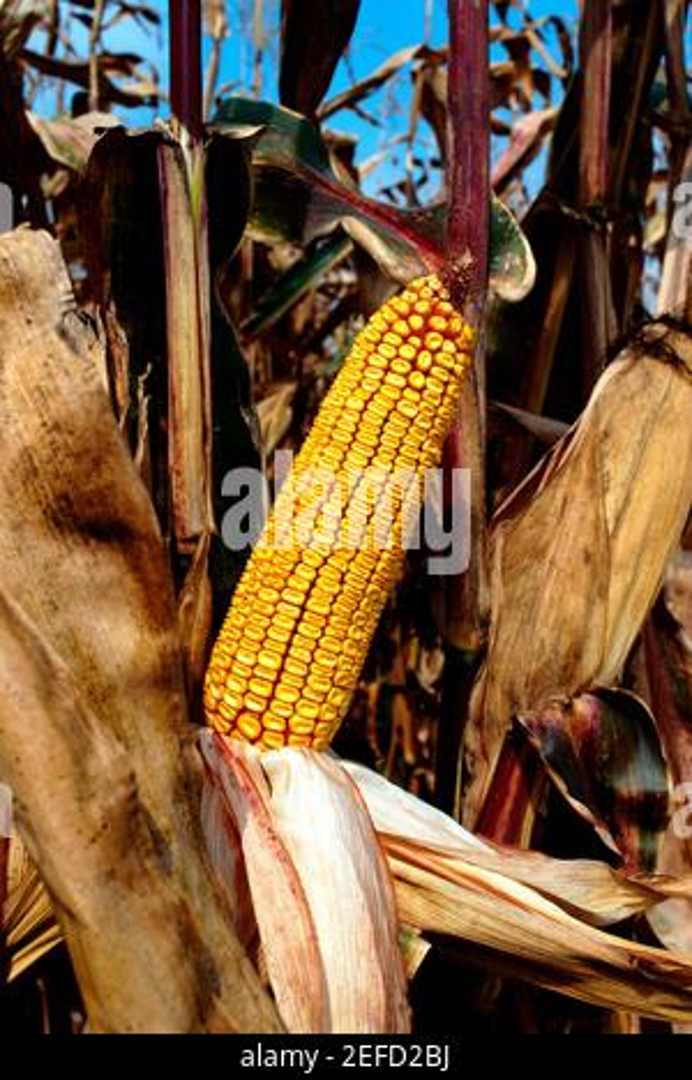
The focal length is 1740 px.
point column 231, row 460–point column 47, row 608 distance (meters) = 0.24
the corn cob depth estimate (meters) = 0.67
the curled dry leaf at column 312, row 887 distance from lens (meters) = 0.62
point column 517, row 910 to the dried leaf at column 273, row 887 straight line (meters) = 0.10
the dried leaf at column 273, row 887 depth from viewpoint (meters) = 0.62
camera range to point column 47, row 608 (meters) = 0.57
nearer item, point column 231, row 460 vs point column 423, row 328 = point column 423, row 328
